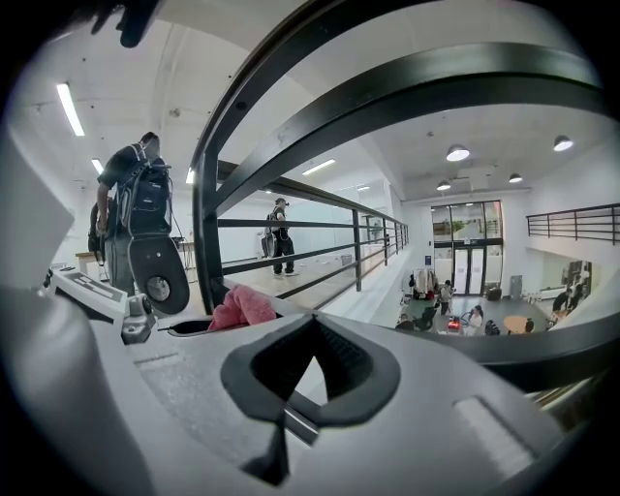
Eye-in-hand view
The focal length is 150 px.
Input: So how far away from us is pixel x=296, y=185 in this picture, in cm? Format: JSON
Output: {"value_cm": 74.8}
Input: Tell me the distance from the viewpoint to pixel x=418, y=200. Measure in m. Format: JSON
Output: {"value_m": 5.449}
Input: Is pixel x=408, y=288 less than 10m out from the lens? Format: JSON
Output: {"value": true}
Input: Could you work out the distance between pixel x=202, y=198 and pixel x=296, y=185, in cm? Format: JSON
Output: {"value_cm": 52.3}
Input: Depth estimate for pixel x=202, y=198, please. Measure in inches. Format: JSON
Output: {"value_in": 11.7}
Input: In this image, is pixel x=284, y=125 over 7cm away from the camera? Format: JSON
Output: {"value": true}
